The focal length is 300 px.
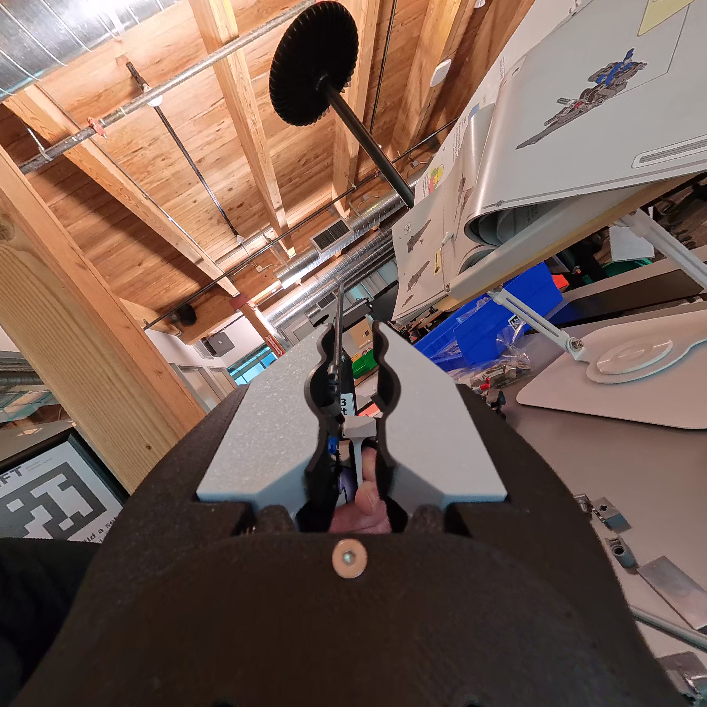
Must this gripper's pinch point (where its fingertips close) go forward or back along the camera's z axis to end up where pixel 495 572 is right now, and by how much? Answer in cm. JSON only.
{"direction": "back", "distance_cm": 10.5}

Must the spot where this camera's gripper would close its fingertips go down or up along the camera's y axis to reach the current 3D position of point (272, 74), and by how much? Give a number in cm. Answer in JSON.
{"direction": "up", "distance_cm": 96.7}

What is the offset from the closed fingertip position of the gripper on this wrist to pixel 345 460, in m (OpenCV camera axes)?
(-0.008, 0.111, 0.114)

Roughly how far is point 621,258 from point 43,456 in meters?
3.10

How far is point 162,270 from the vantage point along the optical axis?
160.25 inches

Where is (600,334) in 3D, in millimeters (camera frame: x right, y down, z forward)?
(328, -25, 394)

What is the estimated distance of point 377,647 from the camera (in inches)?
1.59

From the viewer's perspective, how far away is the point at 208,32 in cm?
200.7

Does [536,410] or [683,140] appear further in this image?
[536,410]

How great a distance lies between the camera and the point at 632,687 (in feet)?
0.13

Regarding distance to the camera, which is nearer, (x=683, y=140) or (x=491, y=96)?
(x=683, y=140)

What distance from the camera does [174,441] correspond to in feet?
2.23

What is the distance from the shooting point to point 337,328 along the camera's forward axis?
14.4 cm

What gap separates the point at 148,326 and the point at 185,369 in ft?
3.23

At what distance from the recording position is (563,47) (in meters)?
0.25

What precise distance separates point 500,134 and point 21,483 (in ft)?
3.46

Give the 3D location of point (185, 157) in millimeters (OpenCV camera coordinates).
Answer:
(-1638, -1911, 2891)

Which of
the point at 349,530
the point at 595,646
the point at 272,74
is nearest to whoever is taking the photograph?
the point at 595,646

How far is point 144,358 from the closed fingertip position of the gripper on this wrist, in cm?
78.5

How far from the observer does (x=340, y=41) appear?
1.08 meters

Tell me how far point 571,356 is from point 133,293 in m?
5.04

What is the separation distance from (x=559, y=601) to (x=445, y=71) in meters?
5.16

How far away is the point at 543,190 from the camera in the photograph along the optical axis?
212 mm

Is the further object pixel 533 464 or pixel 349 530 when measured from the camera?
pixel 349 530

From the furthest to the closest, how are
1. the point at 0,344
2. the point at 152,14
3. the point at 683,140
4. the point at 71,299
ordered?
the point at 0,344 → the point at 152,14 → the point at 71,299 → the point at 683,140

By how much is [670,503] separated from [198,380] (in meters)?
5.59

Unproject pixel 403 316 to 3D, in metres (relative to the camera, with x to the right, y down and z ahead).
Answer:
(0.085, -0.062, 0.501)
